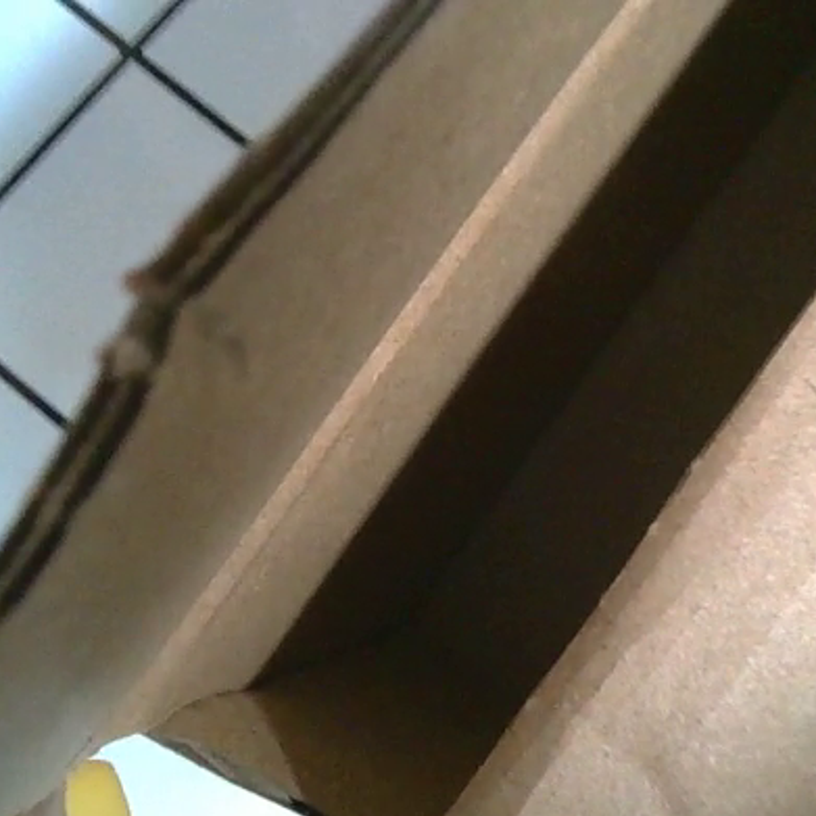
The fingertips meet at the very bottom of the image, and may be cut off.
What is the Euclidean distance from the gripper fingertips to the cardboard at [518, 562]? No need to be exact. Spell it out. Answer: Fourteen centimetres.
